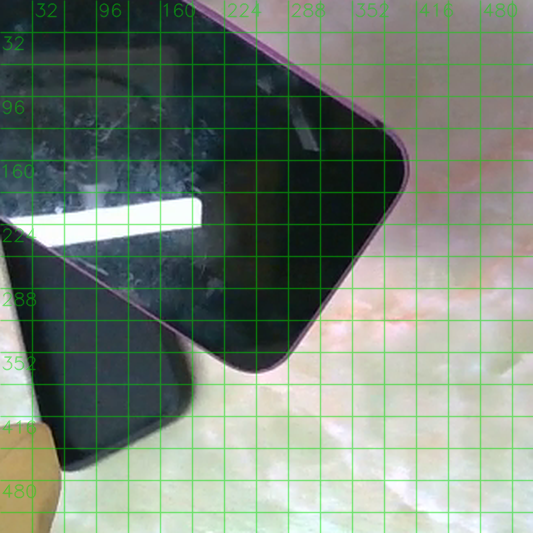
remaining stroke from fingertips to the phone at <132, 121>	72 mm.
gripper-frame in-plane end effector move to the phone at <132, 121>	Left: 40 mm, up: 27 mm.
